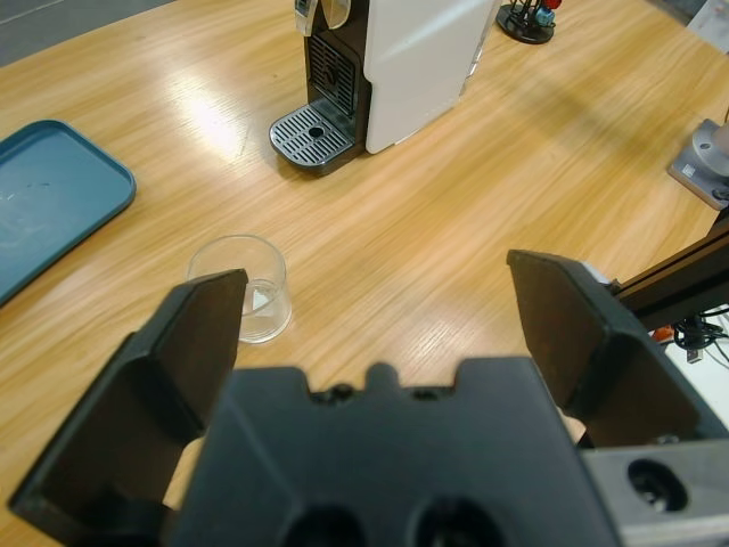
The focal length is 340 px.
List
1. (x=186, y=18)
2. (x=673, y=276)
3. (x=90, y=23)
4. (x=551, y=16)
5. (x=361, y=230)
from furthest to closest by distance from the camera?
(x=90, y=23) → (x=551, y=16) → (x=186, y=18) → (x=361, y=230) → (x=673, y=276)

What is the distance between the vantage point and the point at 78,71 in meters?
0.431

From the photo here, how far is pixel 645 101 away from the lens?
22.22 inches

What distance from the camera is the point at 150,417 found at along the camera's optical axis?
0.077m

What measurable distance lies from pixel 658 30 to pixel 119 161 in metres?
1.020

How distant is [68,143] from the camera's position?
38.4 cm

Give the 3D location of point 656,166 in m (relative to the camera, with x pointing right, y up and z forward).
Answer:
(0.427, 0.193, 0.501)

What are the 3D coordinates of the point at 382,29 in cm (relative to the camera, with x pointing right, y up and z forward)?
(0.9, 23.2, 29.3)

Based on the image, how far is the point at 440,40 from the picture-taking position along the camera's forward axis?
0.354 meters

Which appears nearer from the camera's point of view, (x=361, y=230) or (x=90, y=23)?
(x=361, y=230)

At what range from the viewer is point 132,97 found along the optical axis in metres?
0.424

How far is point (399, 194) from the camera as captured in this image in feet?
1.376

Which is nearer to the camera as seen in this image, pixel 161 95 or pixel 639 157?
pixel 161 95

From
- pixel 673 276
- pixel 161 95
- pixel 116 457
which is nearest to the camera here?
pixel 116 457

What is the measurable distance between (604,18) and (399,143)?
0.596m

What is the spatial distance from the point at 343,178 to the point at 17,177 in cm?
36.1

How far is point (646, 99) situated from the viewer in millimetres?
568

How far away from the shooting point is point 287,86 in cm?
46.7

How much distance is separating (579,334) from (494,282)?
319 millimetres

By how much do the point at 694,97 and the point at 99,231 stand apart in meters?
0.952

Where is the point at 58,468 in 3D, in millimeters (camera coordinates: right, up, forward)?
(-51, -28, 53)

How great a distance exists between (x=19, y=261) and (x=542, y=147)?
640mm

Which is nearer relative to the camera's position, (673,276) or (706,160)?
(673,276)
